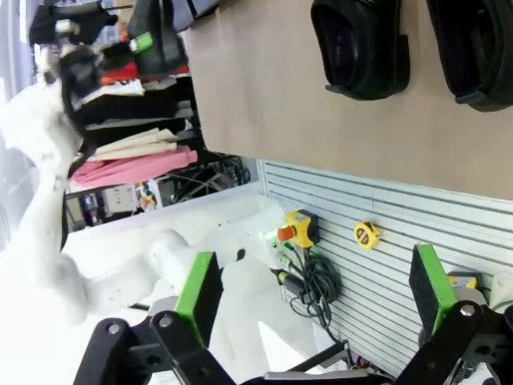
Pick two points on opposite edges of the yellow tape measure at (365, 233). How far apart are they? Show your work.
Physical size ~ 5.9 cm
Opposite edges: (356, 224), (375, 243)
Apparent size = sqrt((375 - 356)**2 + (243 - 224)**2) = 27 px
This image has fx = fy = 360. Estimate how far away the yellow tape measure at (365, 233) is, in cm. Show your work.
Depth = focal length * physical size / apparent size = 360 * 5.9 / 27 = 78.7 cm
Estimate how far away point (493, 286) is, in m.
0.532
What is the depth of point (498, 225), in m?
0.514
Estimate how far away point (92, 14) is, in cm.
168.9
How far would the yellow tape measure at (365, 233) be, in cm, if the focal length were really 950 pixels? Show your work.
Depth = focal length * physical size / apparent size = 950 * 5.9 / 27 = 207.6 cm
